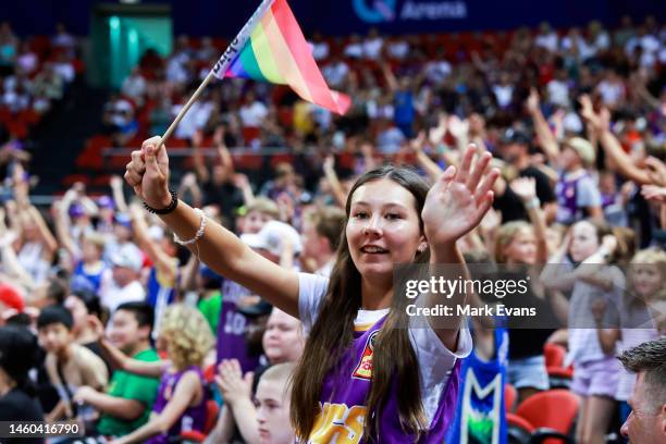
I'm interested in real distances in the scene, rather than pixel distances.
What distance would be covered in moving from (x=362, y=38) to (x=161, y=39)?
23.8 feet

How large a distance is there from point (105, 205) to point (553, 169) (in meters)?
6.08

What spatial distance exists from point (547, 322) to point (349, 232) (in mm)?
950

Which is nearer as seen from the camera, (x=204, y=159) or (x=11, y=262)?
(x=11, y=262)

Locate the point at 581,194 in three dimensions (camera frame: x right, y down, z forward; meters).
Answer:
(2.01, -0.22, 7.78)

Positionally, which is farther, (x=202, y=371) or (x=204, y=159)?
(x=204, y=159)

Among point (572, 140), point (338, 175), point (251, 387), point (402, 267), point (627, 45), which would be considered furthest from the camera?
point (627, 45)

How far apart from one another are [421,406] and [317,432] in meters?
0.29

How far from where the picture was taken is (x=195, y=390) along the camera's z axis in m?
4.65

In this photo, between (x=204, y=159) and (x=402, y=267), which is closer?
(x=402, y=267)

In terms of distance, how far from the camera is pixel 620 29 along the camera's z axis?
17938mm

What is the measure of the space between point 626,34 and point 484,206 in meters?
16.7

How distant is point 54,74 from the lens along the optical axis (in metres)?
20.4

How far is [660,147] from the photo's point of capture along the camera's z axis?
631cm

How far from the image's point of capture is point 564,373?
543 cm

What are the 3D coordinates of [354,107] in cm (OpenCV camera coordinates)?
(37, -199, 1667)

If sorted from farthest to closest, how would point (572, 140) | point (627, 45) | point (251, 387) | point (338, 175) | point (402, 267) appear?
point (627, 45) > point (338, 175) > point (572, 140) > point (251, 387) > point (402, 267)

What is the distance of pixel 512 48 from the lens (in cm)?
1817

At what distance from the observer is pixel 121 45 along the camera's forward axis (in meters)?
24.0

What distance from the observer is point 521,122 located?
13.9 metres

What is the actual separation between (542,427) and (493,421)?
1089 millimetres

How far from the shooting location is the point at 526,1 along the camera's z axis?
20016 millimetres

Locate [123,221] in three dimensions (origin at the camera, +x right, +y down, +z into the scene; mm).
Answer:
(-2152, -6, 9883)
